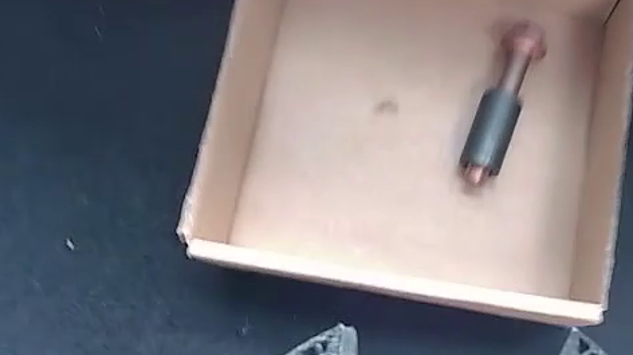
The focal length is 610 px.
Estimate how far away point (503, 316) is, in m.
0.268
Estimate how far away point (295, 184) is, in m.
0.278
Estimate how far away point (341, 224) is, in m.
0.274
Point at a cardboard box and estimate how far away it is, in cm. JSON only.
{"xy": [360, 66], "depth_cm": 28.9}
